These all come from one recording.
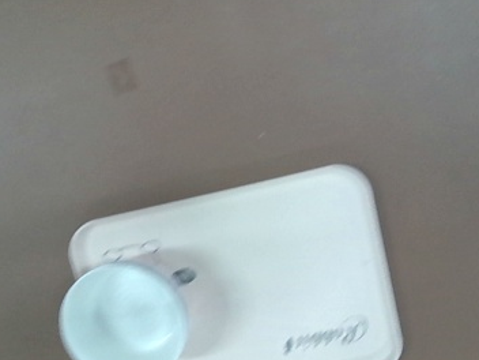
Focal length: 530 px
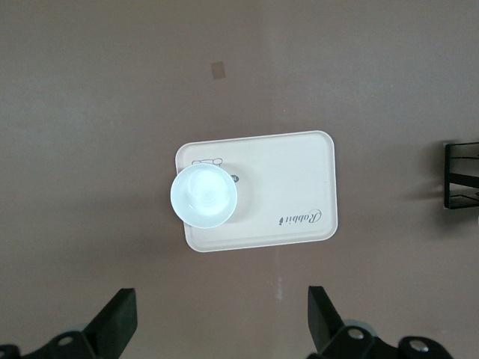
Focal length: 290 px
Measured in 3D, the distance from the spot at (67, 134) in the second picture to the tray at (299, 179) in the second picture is 45.7 centimeters.
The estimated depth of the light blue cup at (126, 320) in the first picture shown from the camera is 53.3 centimeters.
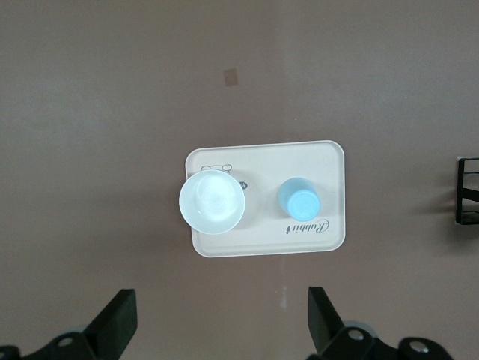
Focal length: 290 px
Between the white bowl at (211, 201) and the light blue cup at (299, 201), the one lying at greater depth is the white bowl.
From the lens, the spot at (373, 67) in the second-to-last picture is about 54.2 centimeters away.
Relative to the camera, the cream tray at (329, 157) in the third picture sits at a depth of 56.0 centimeters.
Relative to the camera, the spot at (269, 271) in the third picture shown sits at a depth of 60.0 centimeters.
